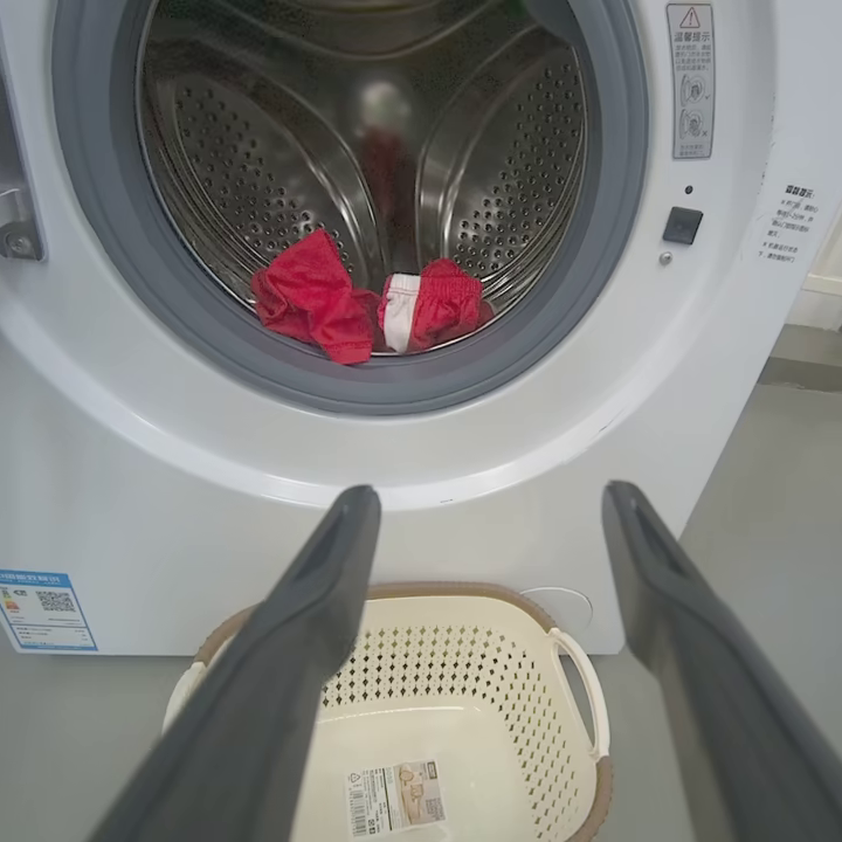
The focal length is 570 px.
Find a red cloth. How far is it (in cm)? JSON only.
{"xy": [434, 308], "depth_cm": 44.4}
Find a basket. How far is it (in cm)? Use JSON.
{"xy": [455, 756], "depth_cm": 51.9}
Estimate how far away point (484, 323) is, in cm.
44.5
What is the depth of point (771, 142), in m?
0.322
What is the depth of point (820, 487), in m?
1.024
